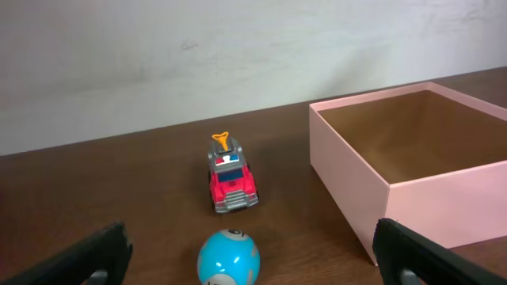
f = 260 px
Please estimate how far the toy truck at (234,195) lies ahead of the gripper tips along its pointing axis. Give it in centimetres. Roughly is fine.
19
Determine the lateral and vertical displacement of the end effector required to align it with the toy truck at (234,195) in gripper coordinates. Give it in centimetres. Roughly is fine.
left 2, down 13
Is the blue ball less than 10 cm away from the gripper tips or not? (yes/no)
no
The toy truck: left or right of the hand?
left
